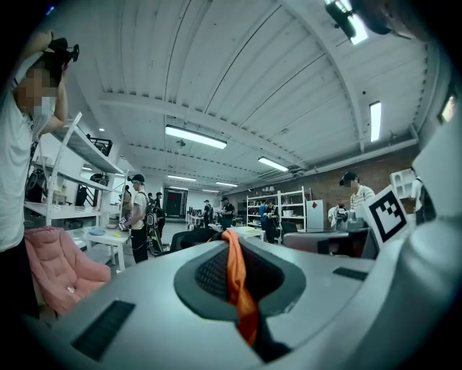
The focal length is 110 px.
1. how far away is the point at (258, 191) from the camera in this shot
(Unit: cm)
507.0 cm
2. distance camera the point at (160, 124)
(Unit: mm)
2014 mm
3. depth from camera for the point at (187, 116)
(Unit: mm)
1653 mm
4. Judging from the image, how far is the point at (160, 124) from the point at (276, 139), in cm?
277.6 cm
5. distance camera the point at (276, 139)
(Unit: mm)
2519 mm
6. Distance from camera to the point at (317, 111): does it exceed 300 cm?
no
